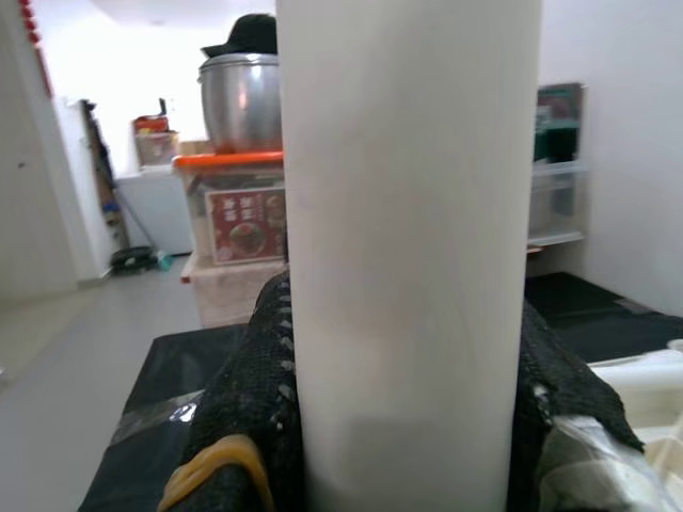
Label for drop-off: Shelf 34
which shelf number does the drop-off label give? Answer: Shelf 34
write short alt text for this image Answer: White cylinder held up close in a gripper, with a cluttered room behind.
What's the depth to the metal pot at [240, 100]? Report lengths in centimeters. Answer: 112.0
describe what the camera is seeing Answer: A smooth white cylinder fills the middle of the view between black textured gripper fingers, with storage boxes, a metal pot and a grey floor in a white-walled room behind it.
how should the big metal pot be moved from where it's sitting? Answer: Keep it upright and lift it slowly, supporting both sides.
